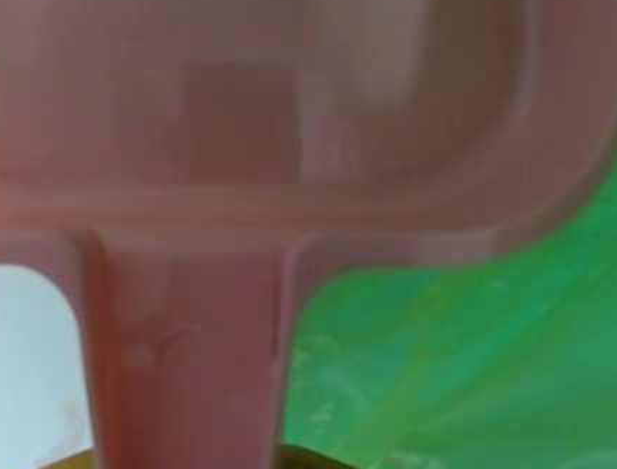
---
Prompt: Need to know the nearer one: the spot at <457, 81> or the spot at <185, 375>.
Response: The spot at <185, 375>.

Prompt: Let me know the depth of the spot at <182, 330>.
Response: 69 mm.

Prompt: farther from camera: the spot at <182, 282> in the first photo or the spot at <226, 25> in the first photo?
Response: The spot at <226, 25> in the first photo.

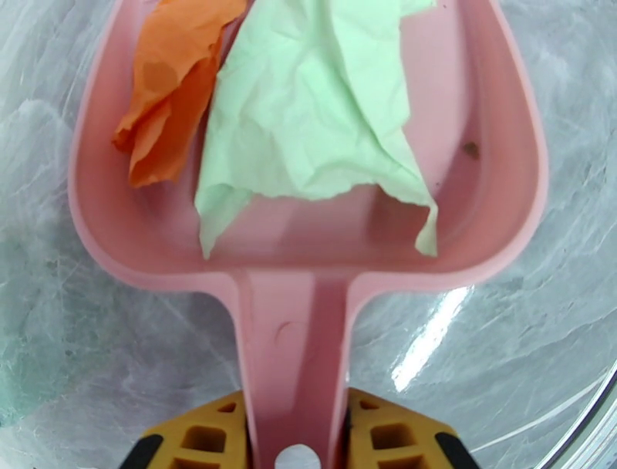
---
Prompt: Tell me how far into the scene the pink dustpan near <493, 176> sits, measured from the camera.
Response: 87 mm.

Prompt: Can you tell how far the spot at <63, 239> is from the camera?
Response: 122 mm.

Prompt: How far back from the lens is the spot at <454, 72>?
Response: 92 mm.

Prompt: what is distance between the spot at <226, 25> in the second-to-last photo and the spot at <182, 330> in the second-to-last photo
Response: 58 mm.

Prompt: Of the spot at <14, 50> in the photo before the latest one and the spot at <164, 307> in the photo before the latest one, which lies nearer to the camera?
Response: The spot at <164, 307> in the photo before the latest one.

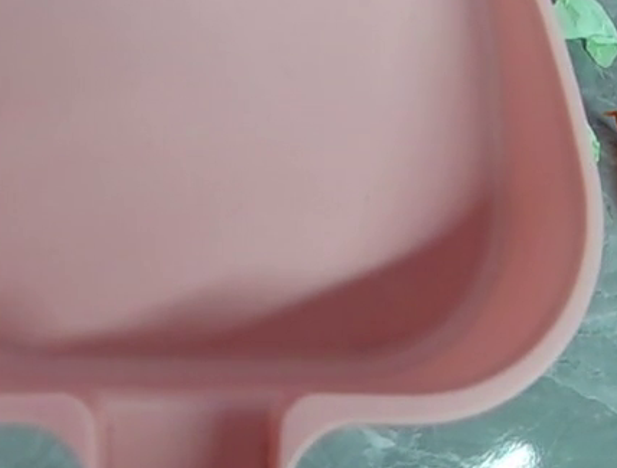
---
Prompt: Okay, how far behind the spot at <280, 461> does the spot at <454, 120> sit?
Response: 50 mm.

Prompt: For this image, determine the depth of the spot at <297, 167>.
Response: 113 mm.

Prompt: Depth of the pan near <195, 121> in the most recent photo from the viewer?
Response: 111 mm.

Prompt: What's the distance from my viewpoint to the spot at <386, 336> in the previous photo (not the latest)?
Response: 114 mm.

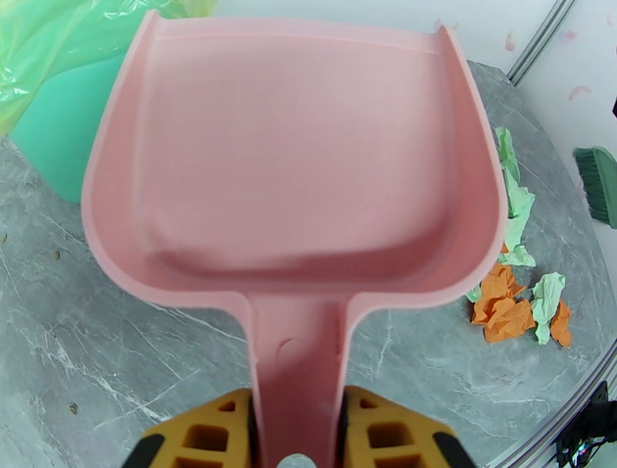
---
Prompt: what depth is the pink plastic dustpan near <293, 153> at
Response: 115 mm.

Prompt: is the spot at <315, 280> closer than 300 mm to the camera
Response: Yes.

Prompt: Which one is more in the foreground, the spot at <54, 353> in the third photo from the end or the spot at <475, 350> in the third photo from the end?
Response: The spot at <475, 350> in the third photo from the end.

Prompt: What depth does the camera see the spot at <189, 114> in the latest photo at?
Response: 113 mm.

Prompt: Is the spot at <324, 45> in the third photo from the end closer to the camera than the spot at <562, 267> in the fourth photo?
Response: Yes.

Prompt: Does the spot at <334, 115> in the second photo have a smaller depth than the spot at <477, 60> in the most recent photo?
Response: Yes.

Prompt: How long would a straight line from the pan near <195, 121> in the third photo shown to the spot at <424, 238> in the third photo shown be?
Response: 49 mm.

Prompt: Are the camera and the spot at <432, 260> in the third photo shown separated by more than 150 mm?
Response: No.

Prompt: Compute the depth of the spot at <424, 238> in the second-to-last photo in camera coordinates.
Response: 116 mm.

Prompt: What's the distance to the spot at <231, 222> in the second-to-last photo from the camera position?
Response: 110 mm.

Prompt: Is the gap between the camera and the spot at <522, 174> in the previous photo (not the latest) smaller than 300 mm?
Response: Yes.

